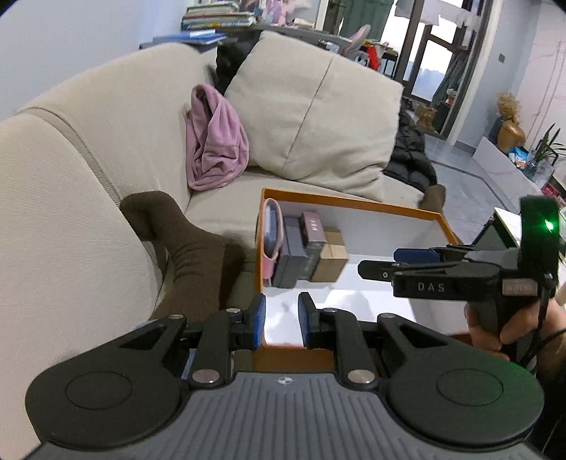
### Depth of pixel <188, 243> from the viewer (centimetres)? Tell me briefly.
Roughly 34.8 cm.

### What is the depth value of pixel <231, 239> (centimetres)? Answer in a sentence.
I'd estimate 40.7 cm.

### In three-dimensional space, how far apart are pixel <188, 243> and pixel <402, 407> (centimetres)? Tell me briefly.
Looks like 34.1 cm.

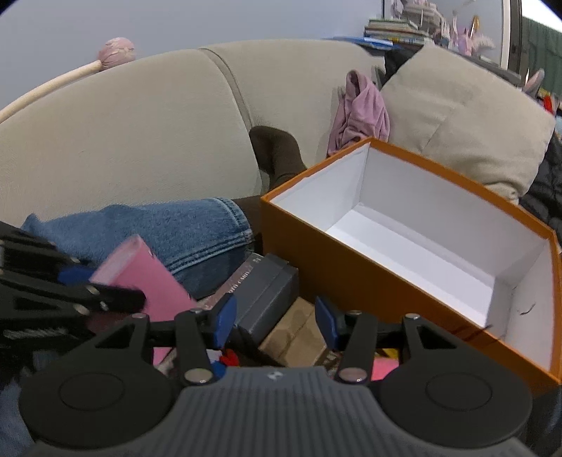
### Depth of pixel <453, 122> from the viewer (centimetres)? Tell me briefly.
Roughly 40.8 cm.

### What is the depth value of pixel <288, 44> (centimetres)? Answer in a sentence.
I'd estimate 46.5 cm.

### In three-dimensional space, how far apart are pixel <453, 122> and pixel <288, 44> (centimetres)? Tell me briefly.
Looks like 39.0 cm.

